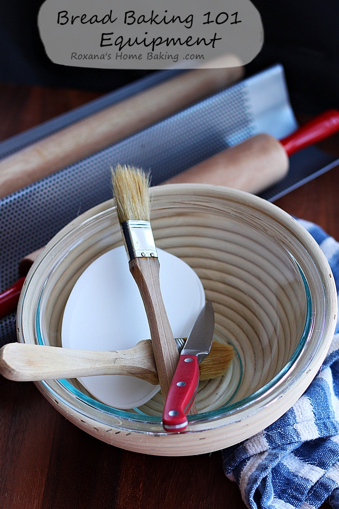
Query: What is the direct line distance between the rim of glass bowl seen at (196, 417) and the pastry brush seen at (144, 264) (inches)? No need to be exact. Digits only.
Result: 6
Query: In terms of depth, which comes first from the camera: the pastry brush seen at (144, 264) or the rim of glass bowl seen at (196, 417)?
Result: rim of glass bowl
Query: Determine whether the red handled knife seen at (188, 372) is narrower than 2 inches.
Result: yep
Query: I'm curious how wide the pastry brush seen at (144, 264) is. Report lengths in inches. No need to be exact. Digits only.
Result: 1
Query: Measure the width of the rim of glass bowl seen at (196, 417) from the image. Report lengths in inches. No need to be exact. Digits only.
Result: 7
Query: what depth is the red handled knife seen at (188, 372) at
Report lengths in inches. No need to be exact. Digits only.
Result: 22
